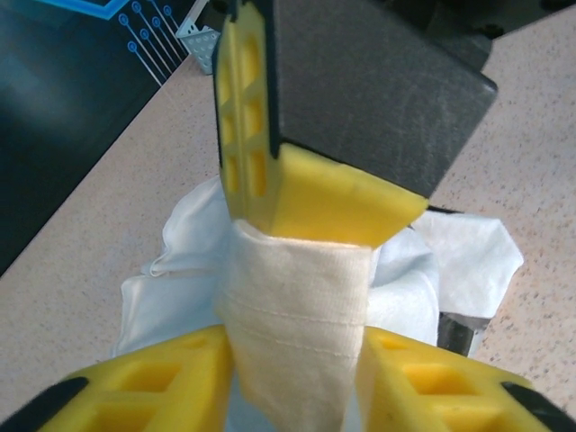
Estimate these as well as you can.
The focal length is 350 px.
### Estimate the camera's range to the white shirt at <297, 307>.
From the viewpoint of this photo, the white shirt at <297, 307> is 7.2 cm away.

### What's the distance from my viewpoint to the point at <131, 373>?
The point at <131, 373> is at a depth of 7.0 cm.

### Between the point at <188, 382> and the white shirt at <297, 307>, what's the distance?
The estimated distance from the white shirt at <297, 307> to the point at <188, 382> is 2.5 cm.

